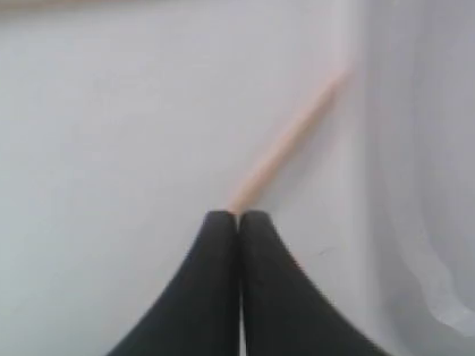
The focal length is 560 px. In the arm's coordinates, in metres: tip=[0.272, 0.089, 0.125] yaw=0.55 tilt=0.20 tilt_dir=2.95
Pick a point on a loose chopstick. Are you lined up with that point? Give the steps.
Loose chopstick: pixel (290, 142)
Where the gripper would land: (265, 148)
Gap right in the image: about 0.012 m
Gap up in the image: about 0.003 m
Image right, in the arm's axes = (cos(yaw), sin(yaw)) = (cos(0.55), sin(0.55)) = (0.853, 0.523)
Image up, in the arm's axes = (-sin(yaw), cos(yaw)) = (-0.523, 0.853)
Move = gap right * image right + gap up * image up = 0.012 * (0.853, 0.523) + 0.003 * (-0.523, 0.853) = (0.009, 0.009) m
Target = tip + move = (0.272, 0.089) + (0.009, 0.009) = (0.281, 0.098) m
Distance to move = sqrt(0.009^2 + 0.009^2) = 0.013 m
Lined up (within 0.02 m)? 0.013 < 0.02, so yes
